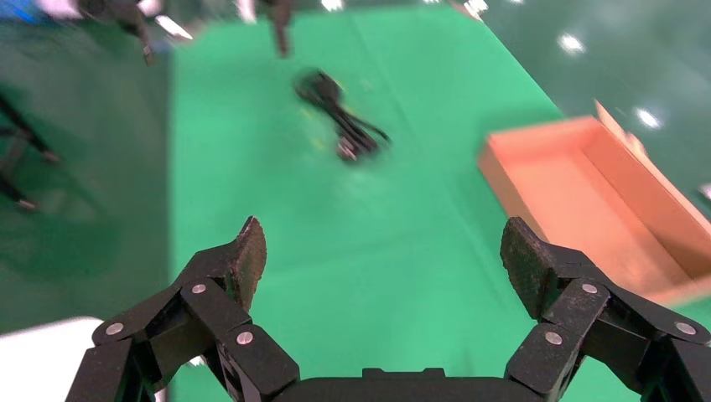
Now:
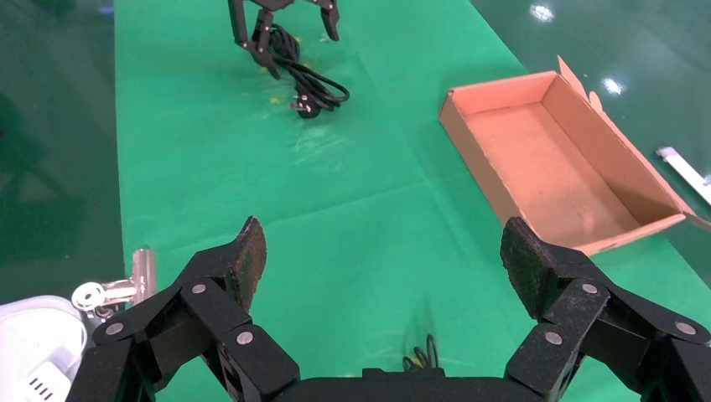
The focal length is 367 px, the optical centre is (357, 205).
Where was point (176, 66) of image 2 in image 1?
[227, 109]
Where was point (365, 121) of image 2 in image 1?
[404, 165]
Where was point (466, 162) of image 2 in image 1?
[505, 209]
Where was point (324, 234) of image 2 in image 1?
[363, 278]
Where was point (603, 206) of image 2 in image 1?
[649, 259]
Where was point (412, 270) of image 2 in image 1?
[451, 319]
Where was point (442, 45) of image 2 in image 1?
[479, 90]
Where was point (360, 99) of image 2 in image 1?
[400, 145]
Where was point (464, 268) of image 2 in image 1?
[504, 319]
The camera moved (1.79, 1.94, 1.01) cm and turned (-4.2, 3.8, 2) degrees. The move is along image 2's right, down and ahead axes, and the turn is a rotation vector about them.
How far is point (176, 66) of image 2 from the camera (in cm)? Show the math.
Match in image 1: (227, 109)
Lens distortion: small
Corrected for the turn = (227, 109) rotated by (4.2, -3.8, -2) degrees = (192, 82)
Parallax in x = 192 - 176 = 16 px
Pixels from centre = 192 - 357 = -165 px
Depth = (focal length * move right - pixels from centre * move ahead) / parallax = (367 * 1.79 - (-165) * 1.01) / 16 = (656.93 - (-166.65)) / 16 = 823.58 / 16 = 51.5 cm
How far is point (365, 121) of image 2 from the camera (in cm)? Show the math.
Match in image 1: (404, 165)
Lens distortion: small
Corrected for the turn = (404, 165) rotated by (4.2, -3.8, -2) degrees = (378, 137)
Parallax in y = 137 - 121 = 16 px
Pixels from centre = 137 - 205 = -68 px
Depth = (focal length * move down - pixels from centre * move ahead) / parallax = (367 * 1.94 - (-68) * 1.01) / 16 = (711.98 - (-68.68)) / 16 = 780.66 / 16 = 48.8 cm
